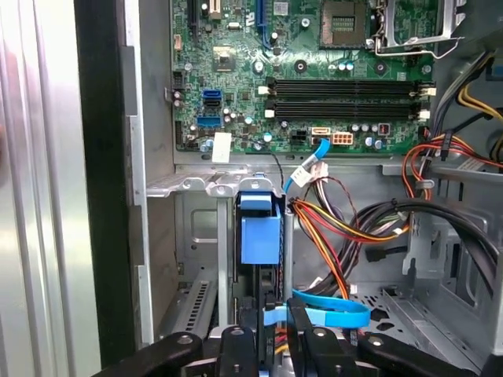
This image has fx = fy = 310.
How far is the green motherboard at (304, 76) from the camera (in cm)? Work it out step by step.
Physical size ~ 24.4 cm
Opposite edges: (173, 76), (431, 76)
Size in pixels = 431 - 173 = 258 px
Distance from the camera = focal length * physical size / size in pixels = 310 * 24.4 / 258 = 29.3 cm
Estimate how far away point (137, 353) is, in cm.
10.0
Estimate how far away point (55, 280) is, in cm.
34.4
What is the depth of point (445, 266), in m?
0.33
